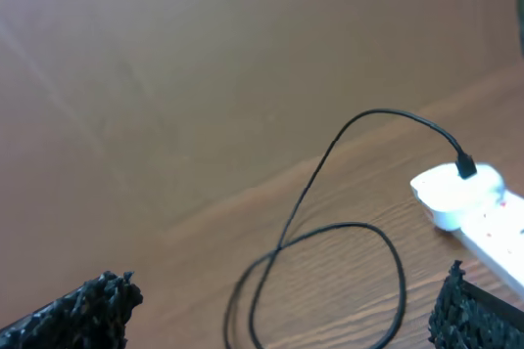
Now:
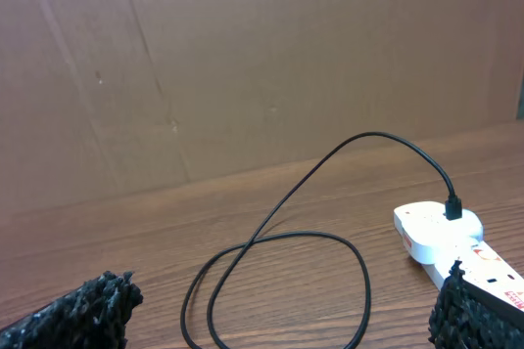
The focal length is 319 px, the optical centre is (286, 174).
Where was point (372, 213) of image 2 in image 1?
[391, 191]
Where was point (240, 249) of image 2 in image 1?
[268, 258]
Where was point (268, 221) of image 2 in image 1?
[290, 224]
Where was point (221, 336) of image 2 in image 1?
[266, 347]
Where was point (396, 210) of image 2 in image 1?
[412, 182]
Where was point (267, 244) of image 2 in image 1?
[294, 247]
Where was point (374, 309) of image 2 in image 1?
[411, 286]
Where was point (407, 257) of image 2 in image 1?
[434, 227]
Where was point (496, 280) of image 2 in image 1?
out of view
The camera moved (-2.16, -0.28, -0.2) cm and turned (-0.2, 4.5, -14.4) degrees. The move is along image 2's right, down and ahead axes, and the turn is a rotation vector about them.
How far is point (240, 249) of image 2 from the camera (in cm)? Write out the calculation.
Same point in image 1: (268, 258)
Lens distortion: small
With the camera's turn undone = (268, 258) rotated by (0.2, -4.5, 14.4) degrees = (223, 247)
Parallax in x = 223 - 240 = -17 px
Pixels from centre = 223 - 286 = -63 px
Depth = (focal length * move right - pixels from centre * move ahead) / parallax = (319 * (-2.16) - (-63) * (-0.2)) / (-17) = (-689.04 - 12.6) / (-17) = -701.64 / (-17) = 41.3 cm
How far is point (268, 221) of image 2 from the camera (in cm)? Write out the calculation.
Same point in image 1: (290, 224)
Lens distortion: small
With the camera's turn undone = (290, 224) rotated by (0.2, -4.5, 14.4) degrees = (253, 219)
Parallax in x = 253 - 268 = -15 px
Pixels from centre = 253 - 286 = -33 px
Depth = (focal length * move right - pixels from centre * move ahead) / parallax = (319 * (-2.16) - (-33) * (-0.2)) / (-15) = (-689.04 - 6.6) / (-15) = -695.64 / (-15) = 46.4 cm
